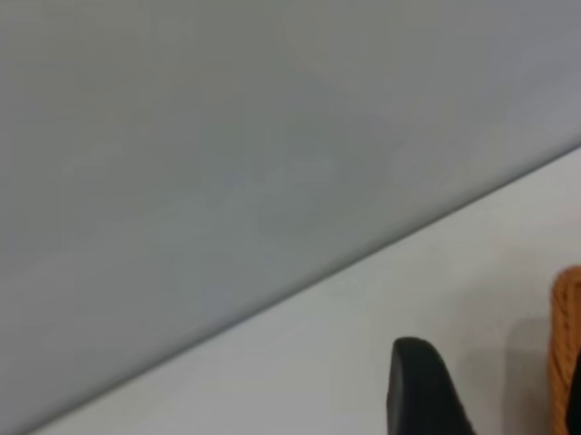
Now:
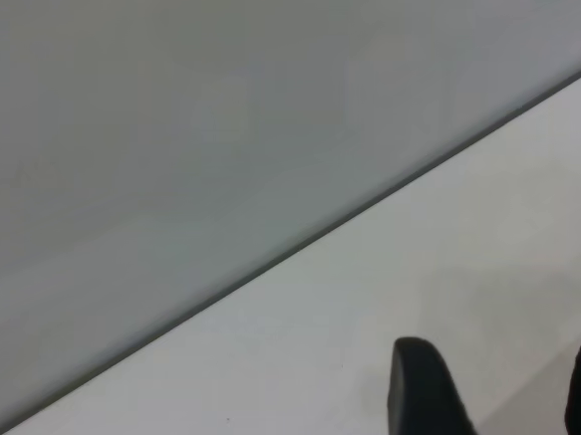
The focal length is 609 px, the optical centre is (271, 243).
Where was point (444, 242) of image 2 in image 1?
[408, 288]
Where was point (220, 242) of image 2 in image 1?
[241, 280]
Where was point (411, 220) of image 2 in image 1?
[385, 272]
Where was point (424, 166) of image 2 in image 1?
[402, 235]
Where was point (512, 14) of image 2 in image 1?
[449, 128]
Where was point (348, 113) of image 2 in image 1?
[326, 195]
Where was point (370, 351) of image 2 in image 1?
[343, 360]
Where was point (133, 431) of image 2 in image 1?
[175, 402]
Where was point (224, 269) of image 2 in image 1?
[246, 301]
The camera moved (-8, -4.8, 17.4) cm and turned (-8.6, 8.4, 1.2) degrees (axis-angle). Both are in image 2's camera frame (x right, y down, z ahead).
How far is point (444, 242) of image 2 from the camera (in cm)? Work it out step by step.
In image 1: (408, 288)
Lens distortion: small
With the camera's turn undone = (408, 288) rotated by (8.6, -8.4, -1.2) degrees = (316, 194)
Parallax in x = 316 − 444 = -128 px
Pixels from centre = 316 − 271 = 45 px
Depth = (focal length × move right − pixels from centre × move ahead) / parallax = (609 × (-8) − 45 × 17.4) / (-128) = (-4872 − 783) / (-128) = -5655 / (-128) = 44.2 cm
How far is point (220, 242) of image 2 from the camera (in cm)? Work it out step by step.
In image 1: (241, 280)
Lens distortion: small
With the camera's turn undone = (241, 280) rotated by (8.6, -8.4, -1.2) degrees = (150, 190)
Parallax in x = 150 − 220 = -70 px
Pixels from centre = 150 − 271 = -121 px
Depth = (focal length × move right − pixels from centre × move ahead) / parallax = (609 × (-8) − (-121) × 17.4) / (-70) = (-4872 − (-2105.4)) / (-70) = -2766.6 / (-70) = 39.5 cm
